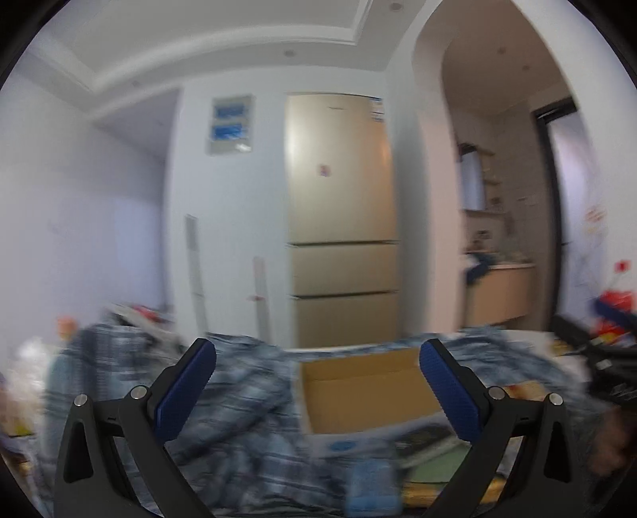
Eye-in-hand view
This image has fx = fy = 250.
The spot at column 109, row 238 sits 7 ft from the camera.
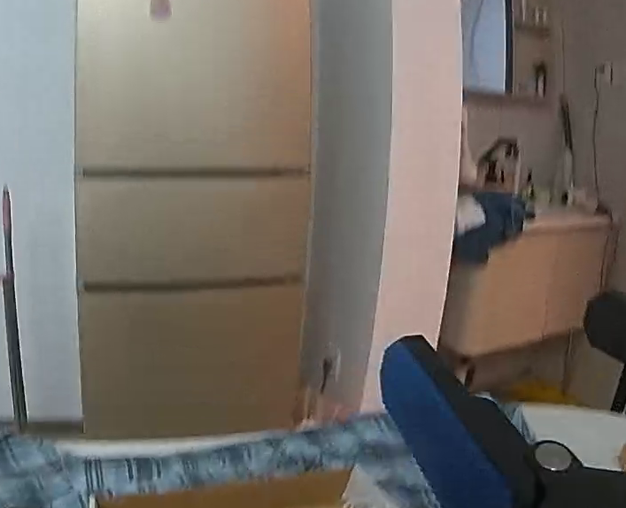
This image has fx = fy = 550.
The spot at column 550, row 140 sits 7 ft from the camera.
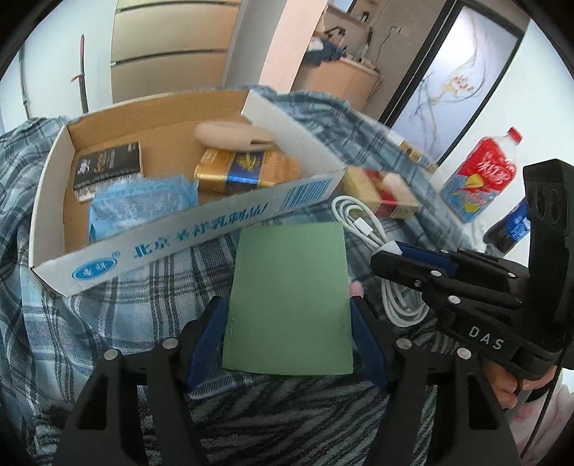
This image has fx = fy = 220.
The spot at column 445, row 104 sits 4 ft from the camera.
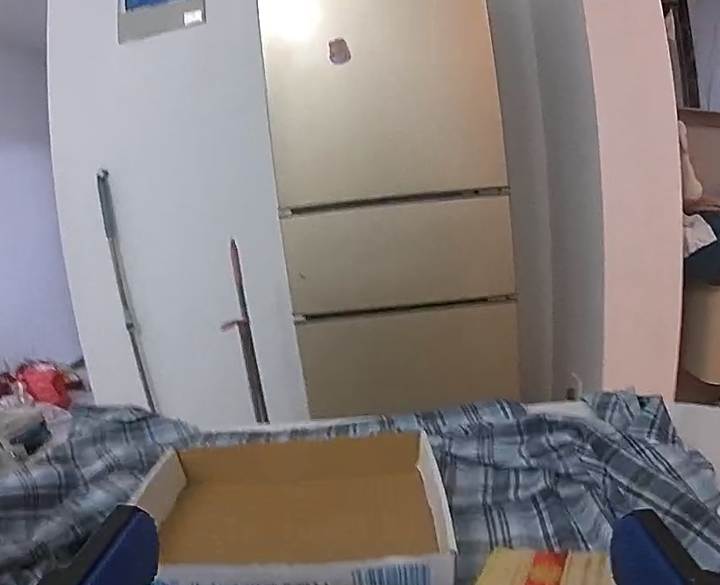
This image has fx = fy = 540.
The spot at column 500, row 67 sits 5 ft from the camera.
